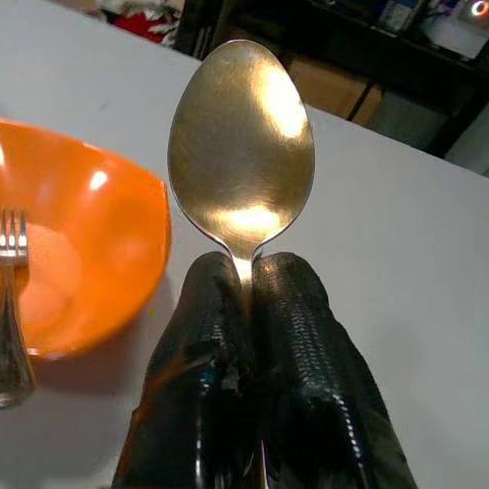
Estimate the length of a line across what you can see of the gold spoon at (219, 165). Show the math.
True span: about 4.3 cm
Edges: (169, 141), (303, 205)
Span in the image = sqrt((303 - 169)^2 + (205 - 141)^2) = 148 px
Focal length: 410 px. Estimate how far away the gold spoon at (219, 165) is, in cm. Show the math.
Depth = focal length * true span / span in the image = 410 * 4.3 / 148 = 11.9 cm
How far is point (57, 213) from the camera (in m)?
0.300
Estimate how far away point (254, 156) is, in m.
0.118
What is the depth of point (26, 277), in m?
0.266
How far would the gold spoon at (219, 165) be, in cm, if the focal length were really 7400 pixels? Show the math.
Depth = focal length * true span / span in the image = 7400 * 4.3 / 148 = 215.0 cm
